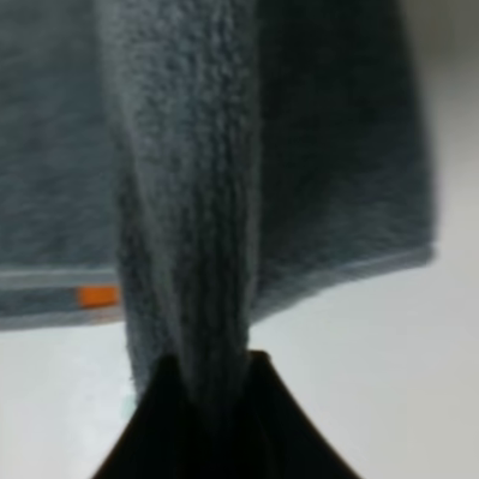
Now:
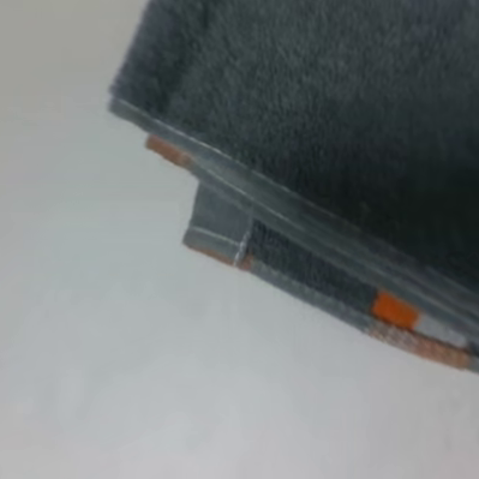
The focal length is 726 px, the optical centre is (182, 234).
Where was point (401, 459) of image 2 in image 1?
[101, 454]
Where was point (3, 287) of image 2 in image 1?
out of view
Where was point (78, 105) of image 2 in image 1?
out of view
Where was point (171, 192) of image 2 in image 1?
out of view
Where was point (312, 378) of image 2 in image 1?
[5, 418]
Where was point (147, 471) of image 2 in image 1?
out of view
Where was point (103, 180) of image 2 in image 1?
out of view
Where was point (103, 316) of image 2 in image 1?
out of view
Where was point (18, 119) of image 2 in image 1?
out of view
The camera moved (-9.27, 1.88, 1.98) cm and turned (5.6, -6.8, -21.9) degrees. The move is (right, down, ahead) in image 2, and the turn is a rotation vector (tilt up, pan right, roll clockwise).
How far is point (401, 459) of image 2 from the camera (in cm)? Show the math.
Same point in image 1: (101, 454)
Lens distortion: small
Without the rotation = (101, 454) rotated by (-5.6, 6.8, 21.9) degrees = (93, 498)
Shift in x = 93 - 401 = -308 px
Pixels from centre = 93 - 182 = -89 px
Depth = (focal length * move right - pixels from centre * move ahead) / shift = (726 * (-9.27) - (-89) * 1.98) / (-308) = (-6730.02 - (-176.22)) / (-308) = -6553.8 / (-308) = 21.3 cm
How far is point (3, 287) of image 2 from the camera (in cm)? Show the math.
Same point in image 1: out of view, so can't triangulate
Depth by eye: about 25.1 cm
